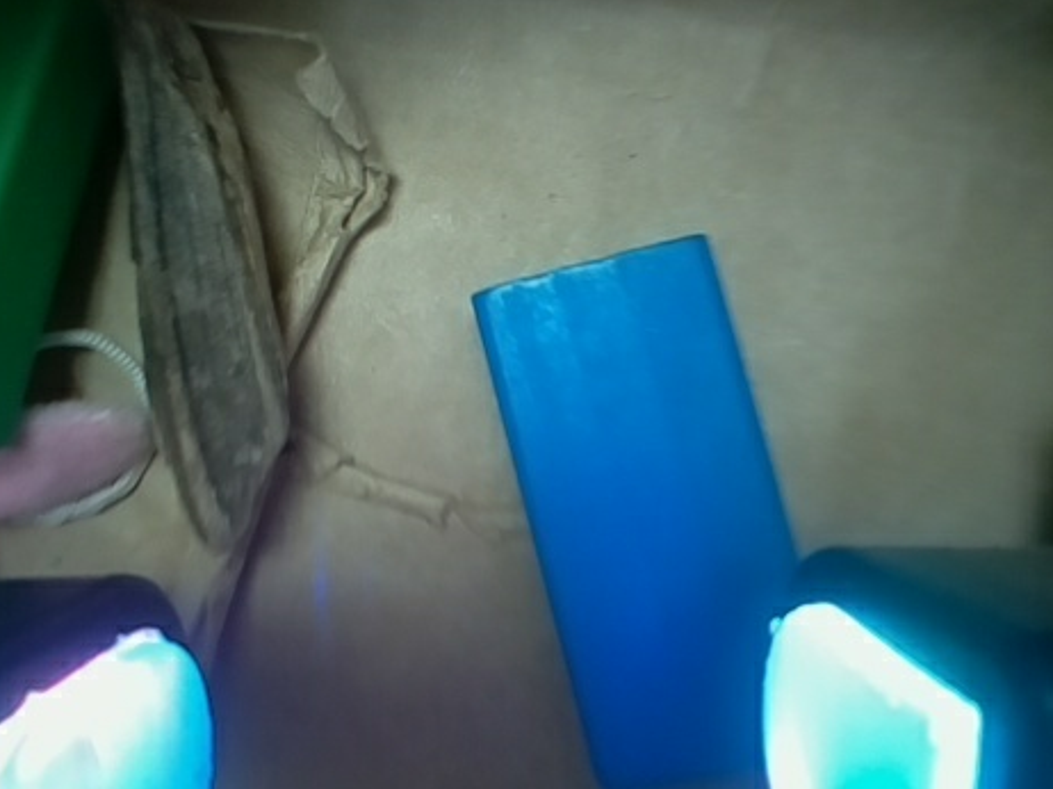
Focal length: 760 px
What is the length of the blue block at its widest or tallest, whichever is longer?
a: 38 mm b: 24 mm c: 15 mm d: 61 mm
d
Test: the blue block width greater than 13 mm?
a: Yes b: No
a
For this image, determine the depth of the blue block.
a: 86 mm b: 169 mm
a
